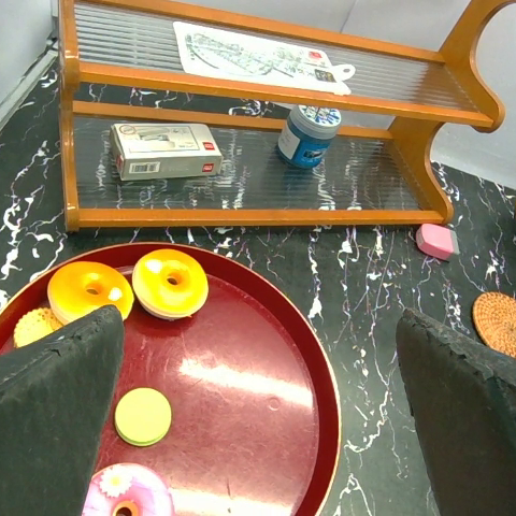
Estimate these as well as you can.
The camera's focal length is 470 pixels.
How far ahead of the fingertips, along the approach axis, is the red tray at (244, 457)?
40 millimeters
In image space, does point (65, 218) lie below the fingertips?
no
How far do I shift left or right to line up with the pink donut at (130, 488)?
90 millimeters to the left
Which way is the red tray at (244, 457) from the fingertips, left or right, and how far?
15 millimeters to the left
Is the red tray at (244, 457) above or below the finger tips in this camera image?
below
